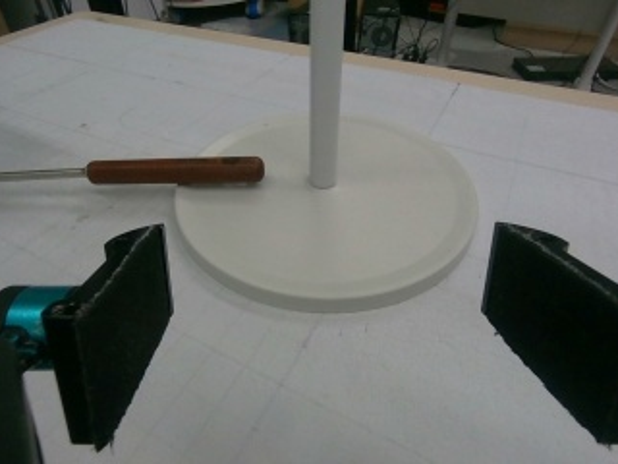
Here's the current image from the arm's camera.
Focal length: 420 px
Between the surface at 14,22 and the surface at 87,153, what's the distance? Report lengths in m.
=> ~2.375 m
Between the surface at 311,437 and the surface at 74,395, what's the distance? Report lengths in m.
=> ~0.139 m
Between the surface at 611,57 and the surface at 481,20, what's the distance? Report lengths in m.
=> ~0.750 m
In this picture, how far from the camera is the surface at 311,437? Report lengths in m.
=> ~0.183 m
